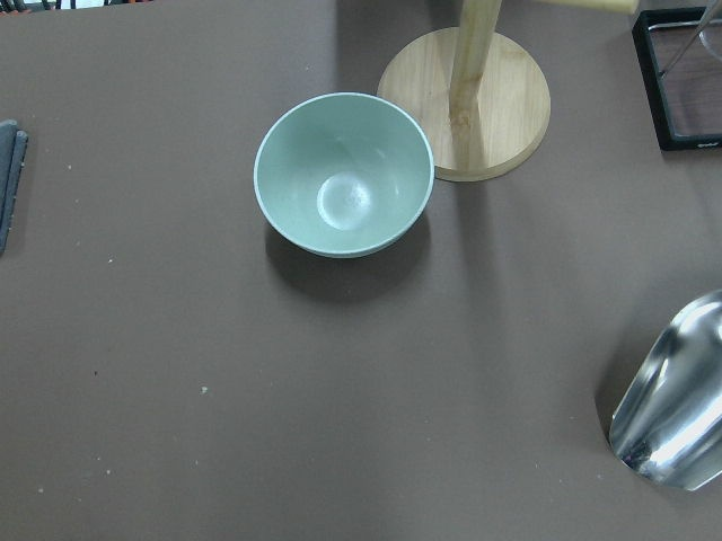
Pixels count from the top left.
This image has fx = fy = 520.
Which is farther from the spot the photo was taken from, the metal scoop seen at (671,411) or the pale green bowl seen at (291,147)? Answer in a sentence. In terms of distance to the camera, between the metal scoop seen at (671,411) and the pale green bowl seen at (291,147) the larger belongs to the pale green bowl.
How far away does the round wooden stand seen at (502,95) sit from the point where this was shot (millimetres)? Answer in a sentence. The estimated depth of the round wooden stand seen at (502,95) from the camera is 449 mm.
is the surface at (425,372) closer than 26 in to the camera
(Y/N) Y
